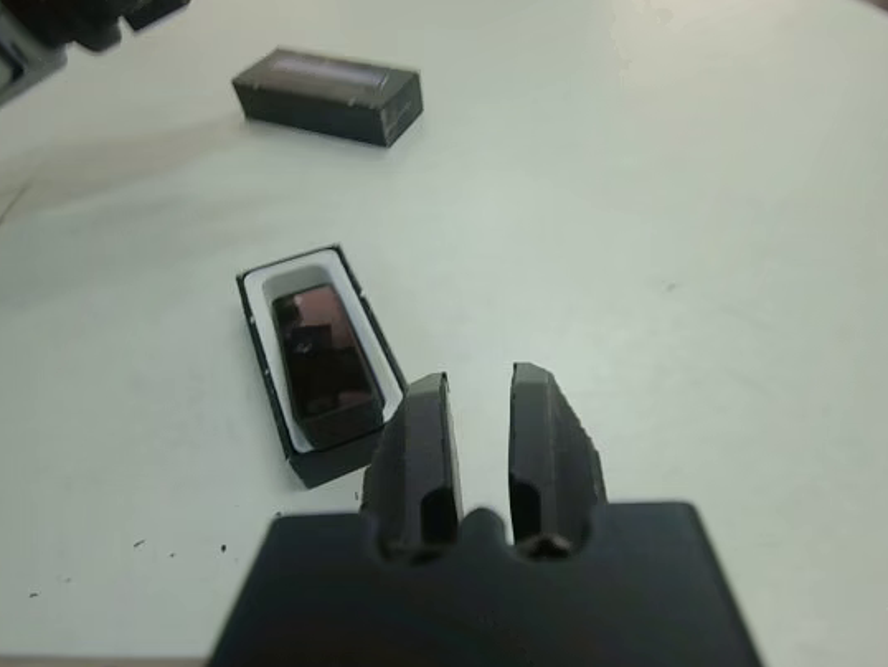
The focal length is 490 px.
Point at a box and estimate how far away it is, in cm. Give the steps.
Position in the image: (362, 101)
Opposite edges: (235, 79), (420, 113)
Size in pixels = √((420 − 235)² + (113 − 79)²) = 188 px
Actual size ≈ 12.0 cm
Distance from the camera = focal length × actual size / size in pixels = 490 × 12.0 / 188 = 31.3 cm
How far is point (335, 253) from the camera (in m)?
0.227
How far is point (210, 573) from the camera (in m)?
0.169
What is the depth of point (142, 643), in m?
0.157
